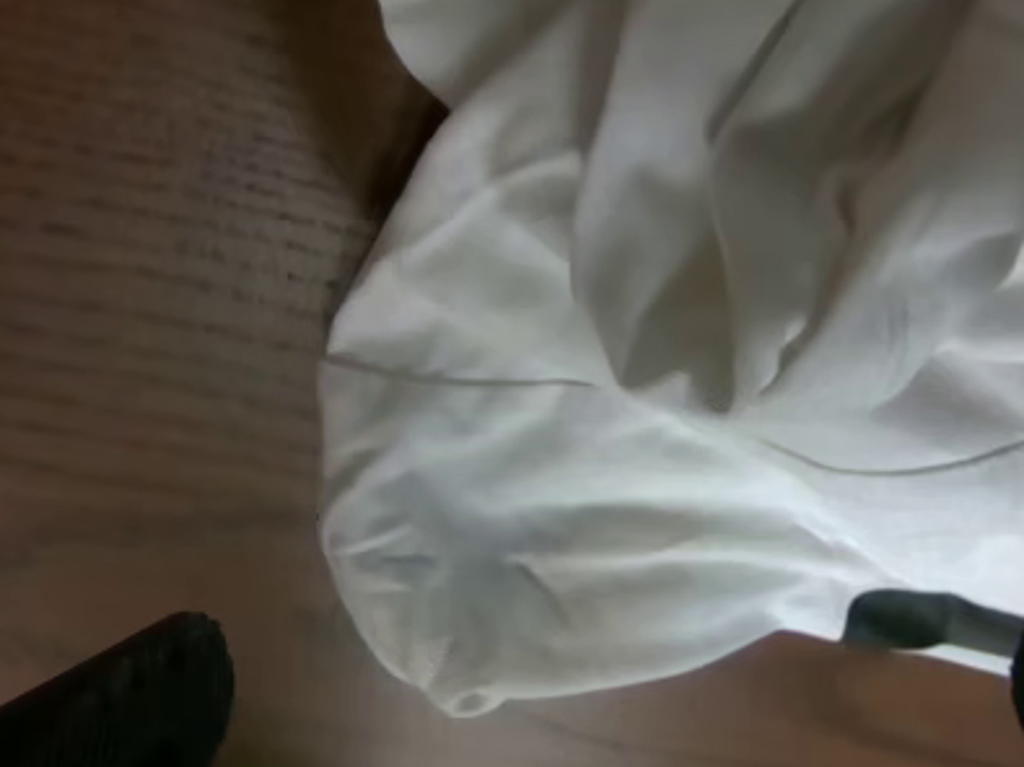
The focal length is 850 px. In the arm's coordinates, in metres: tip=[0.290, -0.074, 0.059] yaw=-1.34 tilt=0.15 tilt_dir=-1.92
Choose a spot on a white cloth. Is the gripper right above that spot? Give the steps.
White cloth: at (906, 281)
Where the gripper would land: (588, 452)
Offset right in the picture ≈ 0.027 m
Offset up in the picture ≈ 0.043 m
Picture right, in the arm's axes = (cos(yaw), sin(yaw)) = (cos(-1.34), sin(-1.34)) = (0.229, -0.973)
Picture up, in the arm's axes = (-sin(yaw), cos(yaw)) = (0.973, 0.229)
Move = offset right × picture right + offset up × picture up = 0.027 × (0.229, -0.973) + 0.043 × (0.973, 0.229) = (0.048, -0.016) m
New position = tip + move = (0.290, -0.074) + (0.048, -0.016) = (0.338, -0.090) m
Length of the move = √(0.048² + (-0.016)²) = 0.051 m
Lined up (within 0.02 m)? 0.051 ≥ 0.02, so no
